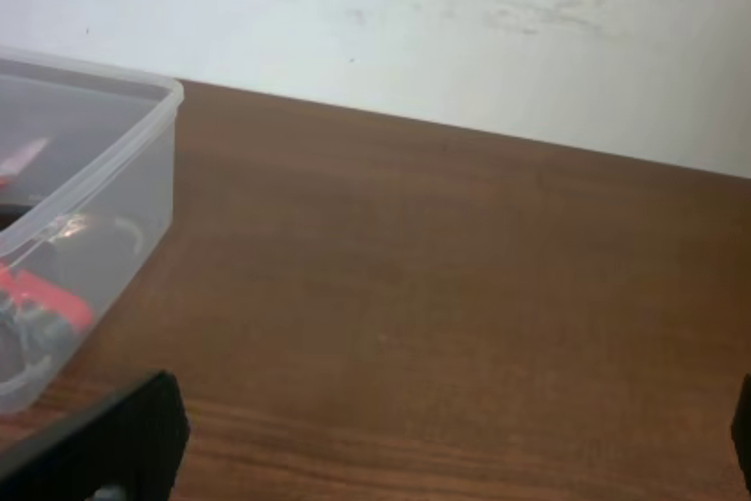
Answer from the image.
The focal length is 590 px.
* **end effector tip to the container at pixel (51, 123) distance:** 37.6 cm
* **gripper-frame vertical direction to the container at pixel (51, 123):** down
